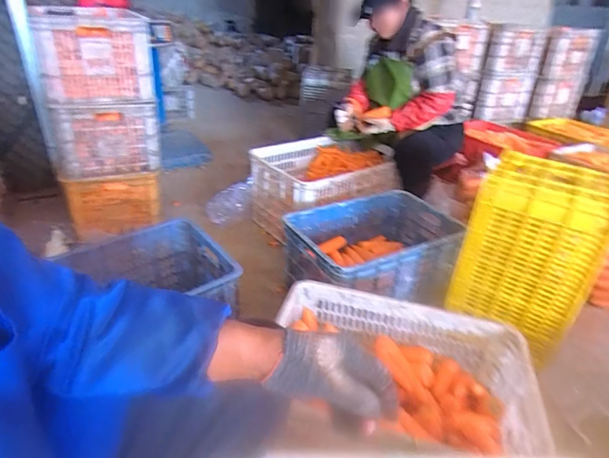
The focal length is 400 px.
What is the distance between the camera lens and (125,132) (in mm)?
1476

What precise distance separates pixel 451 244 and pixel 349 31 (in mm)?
1386

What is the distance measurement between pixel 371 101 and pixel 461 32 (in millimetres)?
732

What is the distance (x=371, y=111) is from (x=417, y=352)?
110.3 cm

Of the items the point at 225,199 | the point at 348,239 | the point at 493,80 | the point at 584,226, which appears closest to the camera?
the point at 584,226

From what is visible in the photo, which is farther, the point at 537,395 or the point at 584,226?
the point at 584,226

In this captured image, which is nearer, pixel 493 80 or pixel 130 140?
pixel 130 140

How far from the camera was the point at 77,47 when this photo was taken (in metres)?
1.33

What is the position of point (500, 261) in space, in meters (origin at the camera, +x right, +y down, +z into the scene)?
(0.529, 0.089, 1.084)

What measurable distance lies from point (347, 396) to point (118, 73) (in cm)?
142.5

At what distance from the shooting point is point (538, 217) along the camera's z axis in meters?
0.98

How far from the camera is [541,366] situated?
1.10 m

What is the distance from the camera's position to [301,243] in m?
1.23

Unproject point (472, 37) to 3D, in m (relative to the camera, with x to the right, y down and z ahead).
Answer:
(0.901, -1.027, 2.149)

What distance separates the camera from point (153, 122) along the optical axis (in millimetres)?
1516

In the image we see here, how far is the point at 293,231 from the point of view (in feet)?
4.09

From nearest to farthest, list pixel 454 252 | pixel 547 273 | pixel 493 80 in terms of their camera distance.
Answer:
pixel 547 273 → pixel 454 252 → pixel 493 80

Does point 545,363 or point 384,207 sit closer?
point 545,363

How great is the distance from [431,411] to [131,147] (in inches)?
51.95

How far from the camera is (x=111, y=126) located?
57.11 inches

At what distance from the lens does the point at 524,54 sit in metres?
2.37

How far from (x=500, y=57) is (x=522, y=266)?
1.77m

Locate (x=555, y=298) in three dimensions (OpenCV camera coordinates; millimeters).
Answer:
(649, 178, 1036)
